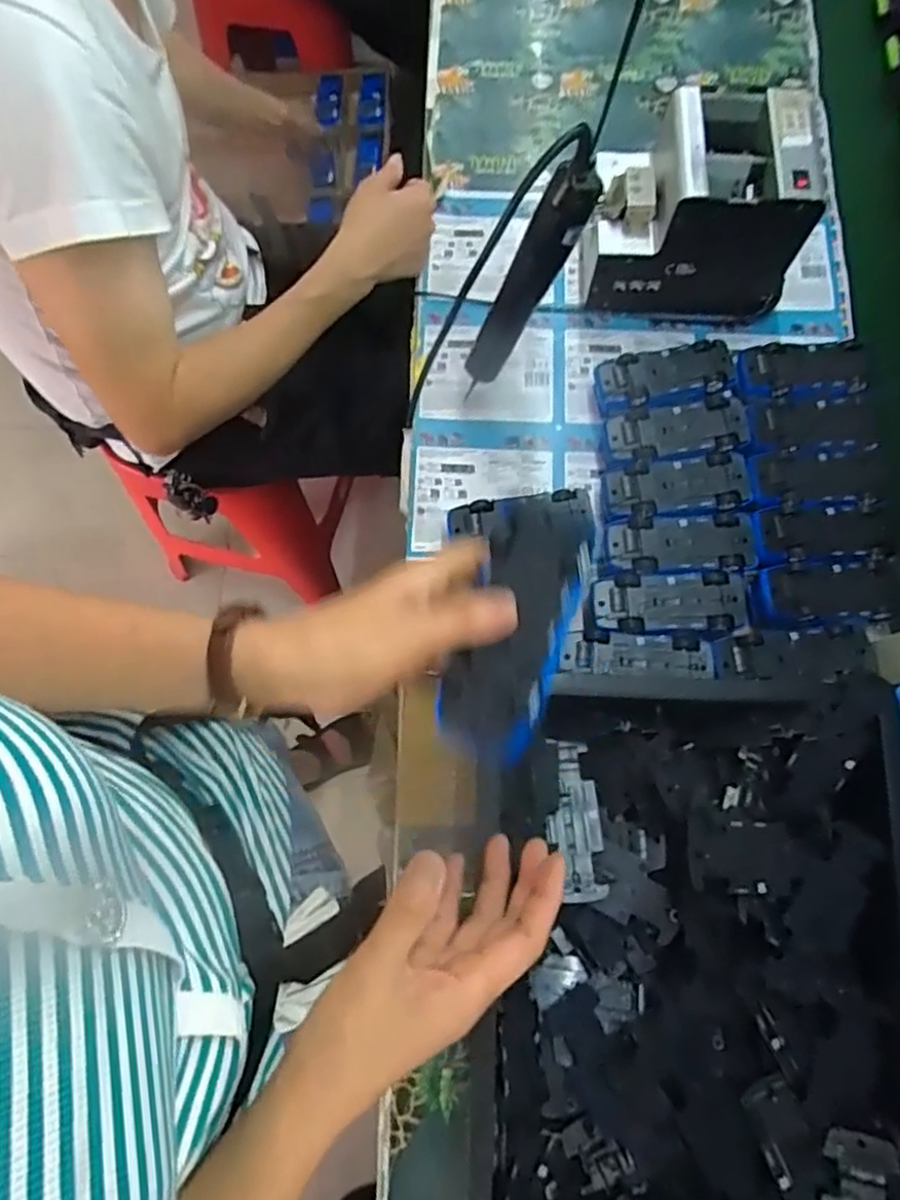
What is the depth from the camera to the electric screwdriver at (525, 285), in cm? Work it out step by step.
Opposite edges: (584, 168), (476, 385)
Actual size across the line of sight ≈ 20.3 cm
Size in the image = sqrt((584 - 476)^2 + (385 - 168)^2) = 242 px
Focal length ≈ 670 px
Distance = focal length * actual size / size in the image = 670 * 20.3 / 242 = 56.2 cm
